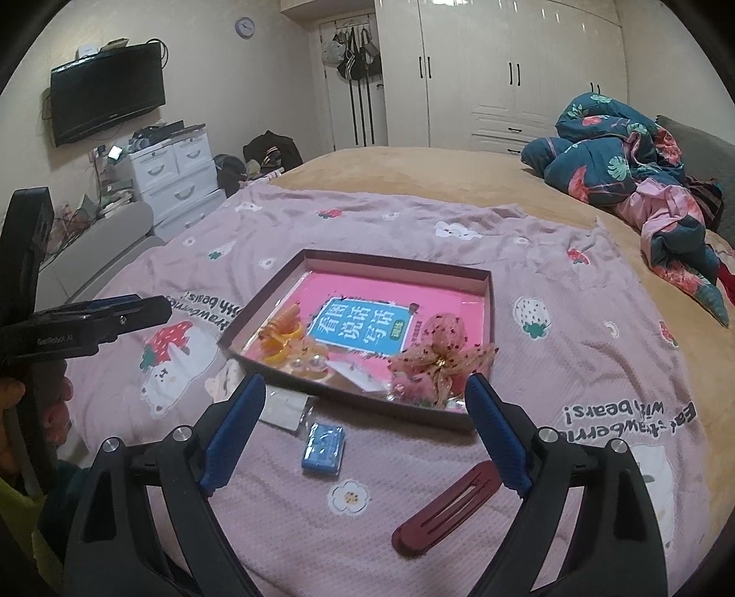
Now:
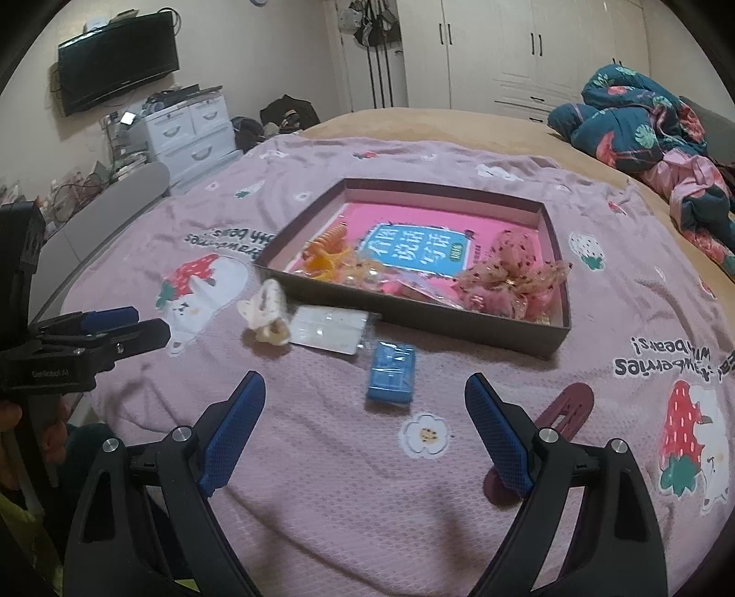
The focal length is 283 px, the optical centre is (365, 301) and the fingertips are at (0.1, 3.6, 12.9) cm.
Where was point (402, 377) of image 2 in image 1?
[329, 454]
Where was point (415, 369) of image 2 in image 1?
[344, 445]
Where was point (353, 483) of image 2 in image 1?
[291, 529]
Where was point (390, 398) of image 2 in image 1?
[320, 469]
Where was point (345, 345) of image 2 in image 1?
[289, 422]
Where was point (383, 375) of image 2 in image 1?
[314, 452]
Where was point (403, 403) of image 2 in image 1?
[331, 472]
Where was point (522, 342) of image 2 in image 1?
[442, 422]
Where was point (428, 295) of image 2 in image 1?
[358, 382]
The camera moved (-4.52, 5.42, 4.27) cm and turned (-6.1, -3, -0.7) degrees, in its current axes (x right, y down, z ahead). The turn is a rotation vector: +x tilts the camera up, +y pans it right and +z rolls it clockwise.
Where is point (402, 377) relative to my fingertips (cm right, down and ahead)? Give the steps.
In image 1: (329, 454)
Lens distortion: too large to triangulate
Estimated depth ≈ 18.1 cm
Right of the camera ≈ 2.5 cm
Down from the camera ≈ 5.0 cm
Offset = (right, down, depth) - fingertips = (2.5, 5.0, 18.1) - (0.1, 3.6, 12.9) = (2.4, 1.4, 5.2) cm
Between the fingers? no
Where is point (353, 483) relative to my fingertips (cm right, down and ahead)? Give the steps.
In image 1: (291, 529)
Lens distortion: too large to triangulate
Estimated depth ≈ 15.0 cm
Right of the camera ≈ -0.8 cm
Down from the camera ≈ 11.3 cm
Offset = (right, down, depth) - fingertips = (-0.8, 11.3, 15.0) - (0.1, 3.6, 12.9) = (-0.9, 7.7, 2.1) cm
Between the fingers? no
